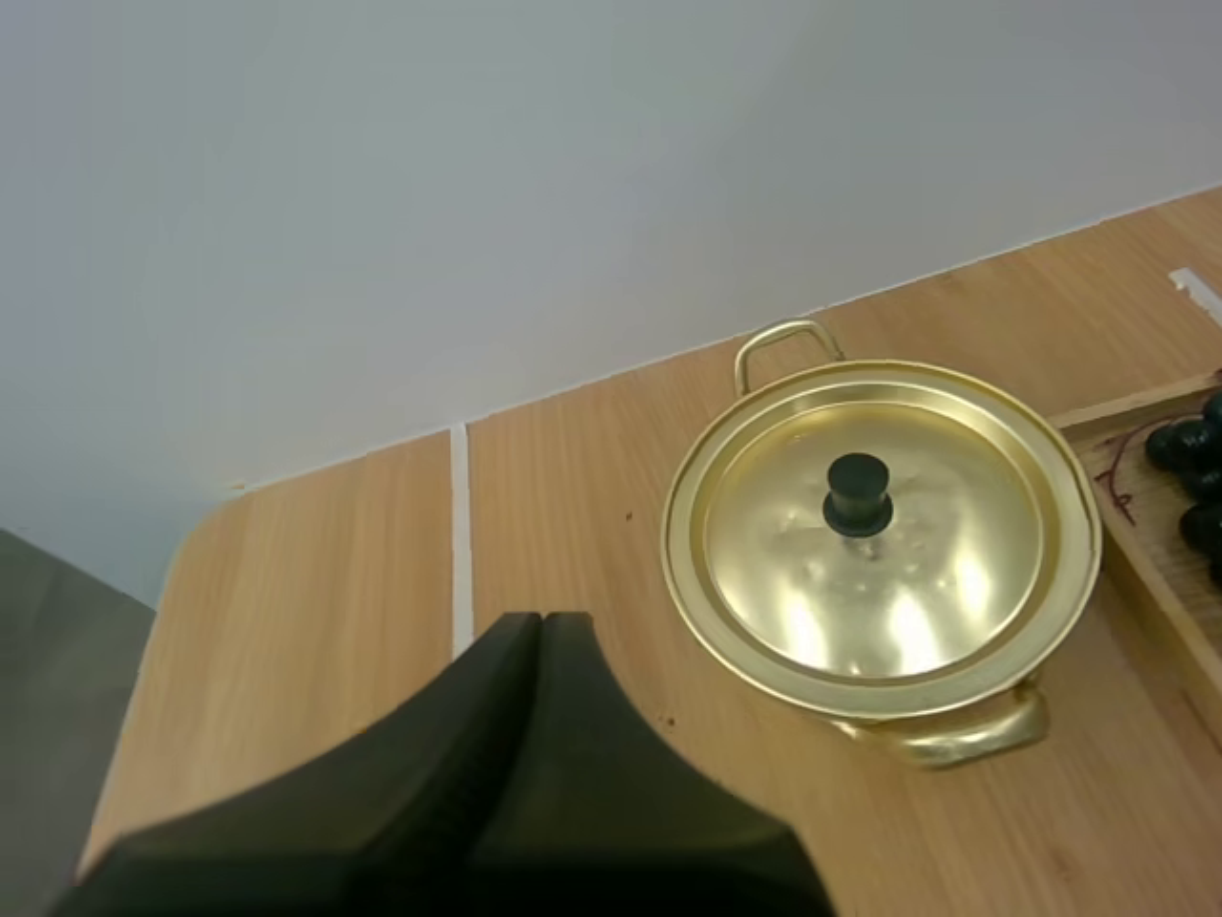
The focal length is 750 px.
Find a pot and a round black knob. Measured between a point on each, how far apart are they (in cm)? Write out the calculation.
Pot: pixel (884, 539), depth ≈ 29.3 cm
Round black knob: pixel (860, 507), depth ≈ 28.5 cm
Gap across the image ≈ 1.8 cm
Depth gap = 29.3 - 28.5 = 0.8 cm
Total distance = sqrt(gap across the image^2 + depth gap^2) = sqrt(1.8^2 + 0.8^2) = 2.0 cm
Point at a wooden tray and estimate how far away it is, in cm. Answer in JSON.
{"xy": [1159, 574], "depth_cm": 32.1}
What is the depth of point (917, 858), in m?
0.29
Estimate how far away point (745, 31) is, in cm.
34.9
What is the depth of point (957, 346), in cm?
43.9
